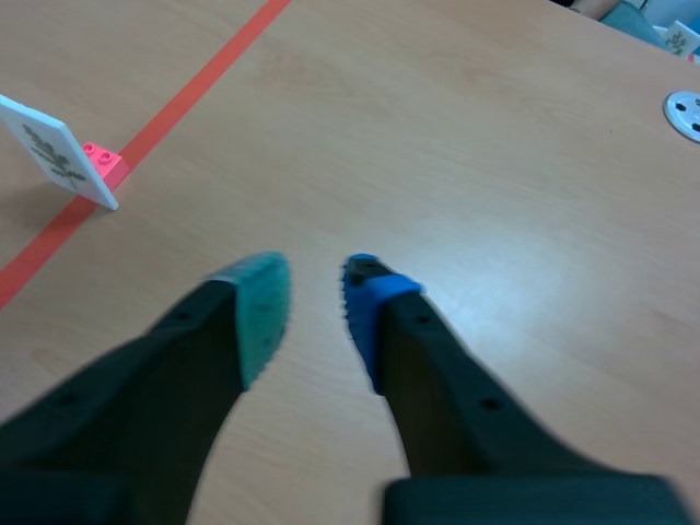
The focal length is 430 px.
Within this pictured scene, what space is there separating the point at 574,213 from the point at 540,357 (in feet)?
0.503

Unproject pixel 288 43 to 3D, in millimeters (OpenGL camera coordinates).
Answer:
(-73, 229, -449)

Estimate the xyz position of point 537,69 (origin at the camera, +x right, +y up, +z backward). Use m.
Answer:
(0.209, 0.221, -0.491)

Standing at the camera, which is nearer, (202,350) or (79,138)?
(202,350)

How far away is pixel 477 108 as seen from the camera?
0.450 m

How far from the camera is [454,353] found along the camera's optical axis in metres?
0.077

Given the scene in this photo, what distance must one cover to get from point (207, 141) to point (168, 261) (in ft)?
0.394

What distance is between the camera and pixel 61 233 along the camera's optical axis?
0.329 m

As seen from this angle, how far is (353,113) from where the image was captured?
0.422m

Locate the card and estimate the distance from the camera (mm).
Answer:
(49, 152), 291 mm

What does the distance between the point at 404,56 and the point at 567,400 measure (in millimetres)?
377

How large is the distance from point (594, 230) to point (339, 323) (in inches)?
10.39

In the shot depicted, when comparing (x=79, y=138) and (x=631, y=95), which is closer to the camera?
(x=79, y=138)

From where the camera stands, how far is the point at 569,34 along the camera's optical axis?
20.74 inches

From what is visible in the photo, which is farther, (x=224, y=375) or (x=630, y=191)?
(x=630, y=191)

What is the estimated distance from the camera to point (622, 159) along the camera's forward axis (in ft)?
1.482

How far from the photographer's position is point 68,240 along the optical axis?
327 mm

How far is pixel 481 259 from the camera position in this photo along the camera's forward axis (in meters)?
0.375
